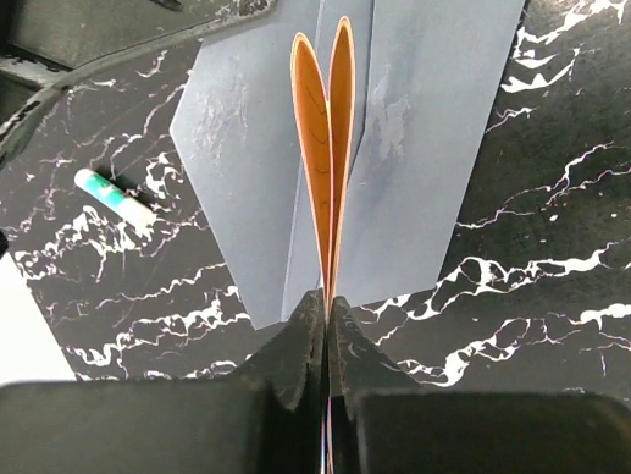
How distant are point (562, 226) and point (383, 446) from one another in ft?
0.88

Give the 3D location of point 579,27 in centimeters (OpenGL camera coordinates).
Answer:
(13.1, 10.4, -22.9)

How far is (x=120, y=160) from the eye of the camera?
44.2cm

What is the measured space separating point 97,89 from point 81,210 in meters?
0.14

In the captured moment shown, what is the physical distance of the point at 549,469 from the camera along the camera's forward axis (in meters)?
0.03

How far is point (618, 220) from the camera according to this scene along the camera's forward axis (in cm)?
24.7

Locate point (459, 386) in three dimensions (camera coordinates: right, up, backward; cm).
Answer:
(10.3, -10.7, -33.5)

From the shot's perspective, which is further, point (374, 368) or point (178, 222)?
point (178, 222)

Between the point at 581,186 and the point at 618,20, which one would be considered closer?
the point at 618,20

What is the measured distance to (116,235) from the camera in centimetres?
48.4

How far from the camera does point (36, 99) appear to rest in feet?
0.50

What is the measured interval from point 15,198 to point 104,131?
0.671 ft

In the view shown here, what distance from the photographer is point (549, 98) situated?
24.5 centimetres

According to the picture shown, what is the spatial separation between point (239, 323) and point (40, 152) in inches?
11.10

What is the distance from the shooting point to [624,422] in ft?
0.10

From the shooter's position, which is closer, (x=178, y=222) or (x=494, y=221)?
(x=494, y=221)

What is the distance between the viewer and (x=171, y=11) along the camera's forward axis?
0.16 meters

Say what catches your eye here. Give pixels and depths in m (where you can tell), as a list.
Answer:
- envelope (435, 103)
- letter (315, 126): 0.114 m
